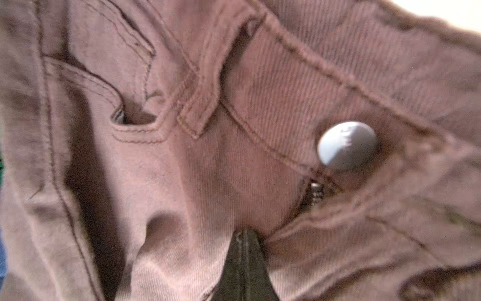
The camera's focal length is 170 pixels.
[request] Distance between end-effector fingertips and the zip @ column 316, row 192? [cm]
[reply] 4.9
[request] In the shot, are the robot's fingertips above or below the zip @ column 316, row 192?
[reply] below
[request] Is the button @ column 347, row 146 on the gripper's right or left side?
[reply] right
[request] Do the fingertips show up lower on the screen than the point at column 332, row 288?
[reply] no
